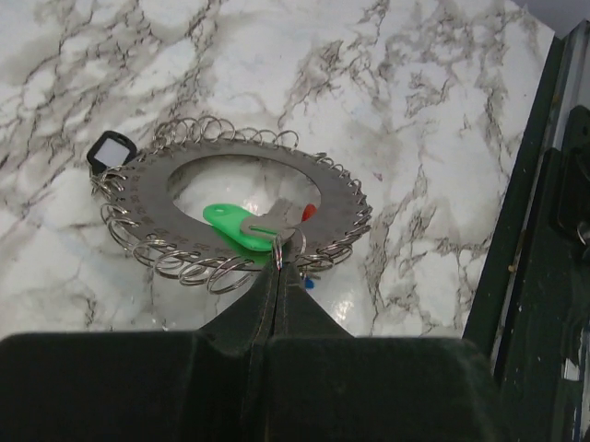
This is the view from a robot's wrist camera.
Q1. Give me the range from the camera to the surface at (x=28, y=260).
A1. Somewhere near 19.2 cm.

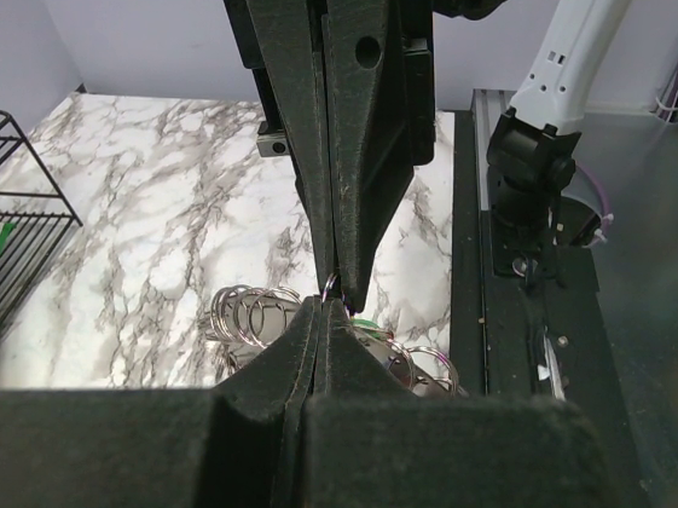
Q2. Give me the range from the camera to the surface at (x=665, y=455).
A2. Somewhere near 40.2 cm.

